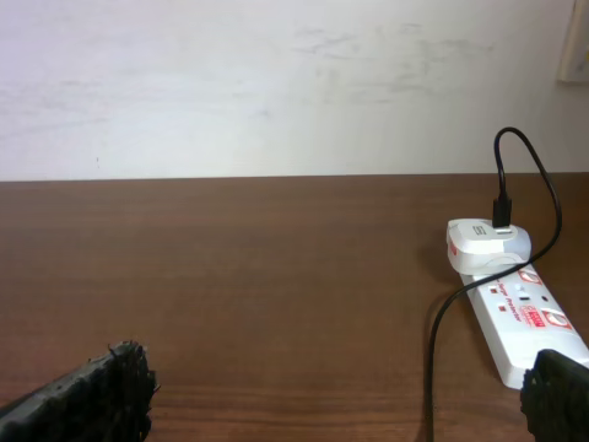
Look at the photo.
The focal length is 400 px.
How far must the arm move sideways so the gripper is aligned with the white adapter?
a. left 139 millimeters
b. right 139 millimeters
b
How far does the hand have to reach forward to get level with the white adapter?
a. 287 millimeters
b. 174 millimeters
b
